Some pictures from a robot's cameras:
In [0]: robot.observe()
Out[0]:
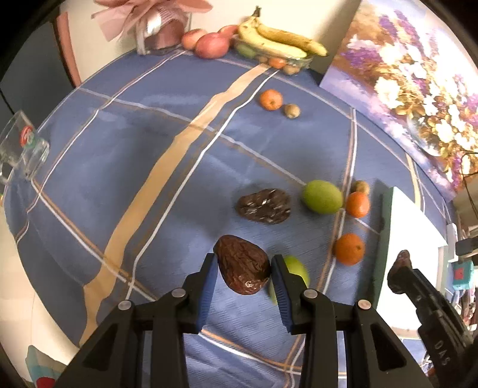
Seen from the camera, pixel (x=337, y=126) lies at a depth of 0.278 m.
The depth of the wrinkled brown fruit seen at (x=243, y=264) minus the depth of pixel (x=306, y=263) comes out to -0.086 m.
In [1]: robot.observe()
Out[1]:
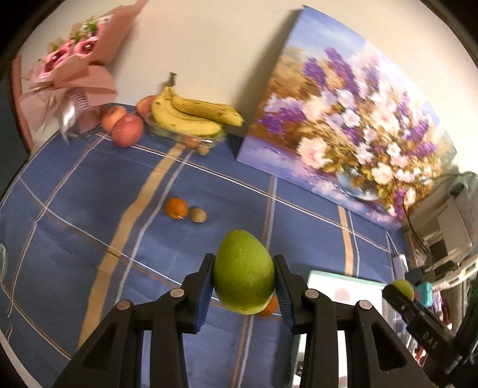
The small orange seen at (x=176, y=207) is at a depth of 0.273 m.
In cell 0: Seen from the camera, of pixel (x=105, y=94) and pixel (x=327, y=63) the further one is pixel (x=327, y=63).
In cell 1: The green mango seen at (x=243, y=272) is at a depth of 0.088 m.
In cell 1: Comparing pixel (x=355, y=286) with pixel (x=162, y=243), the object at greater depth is pixel (x=355, y=286).
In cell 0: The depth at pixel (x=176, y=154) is 0.208 m.
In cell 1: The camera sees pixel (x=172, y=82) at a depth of 0.320 m.
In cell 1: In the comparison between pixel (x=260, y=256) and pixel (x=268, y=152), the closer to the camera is pixel (x=260, y=256).
